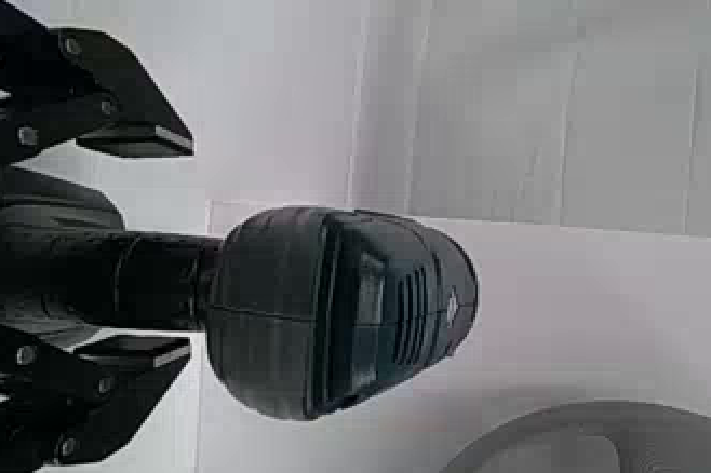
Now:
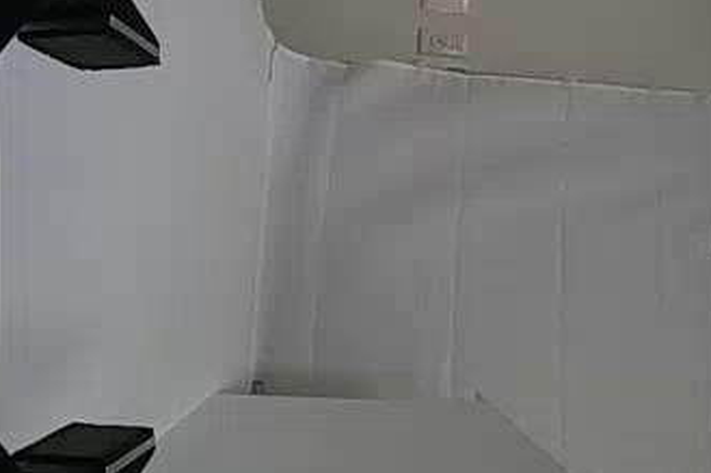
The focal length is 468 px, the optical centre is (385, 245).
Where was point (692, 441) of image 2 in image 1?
out of view
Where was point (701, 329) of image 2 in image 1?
out of view
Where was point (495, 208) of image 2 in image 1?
[617, 59]
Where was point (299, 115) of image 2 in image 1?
out of view
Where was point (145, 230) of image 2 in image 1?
out of view
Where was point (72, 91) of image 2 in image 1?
out of view
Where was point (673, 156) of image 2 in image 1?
out of view
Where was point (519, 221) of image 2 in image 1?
[645, 74]
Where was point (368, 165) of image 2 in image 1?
[472, 12]
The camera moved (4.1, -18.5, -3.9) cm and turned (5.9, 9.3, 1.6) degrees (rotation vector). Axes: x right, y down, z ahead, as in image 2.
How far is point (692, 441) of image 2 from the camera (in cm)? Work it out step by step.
Match in image 1: out of view, so can't triangulate
Estimated depth ~ 97.6 cm
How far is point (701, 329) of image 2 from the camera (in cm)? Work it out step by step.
Match in image 1: out of view, so can't triangulate
Estimated depth ~ 100.3 cm
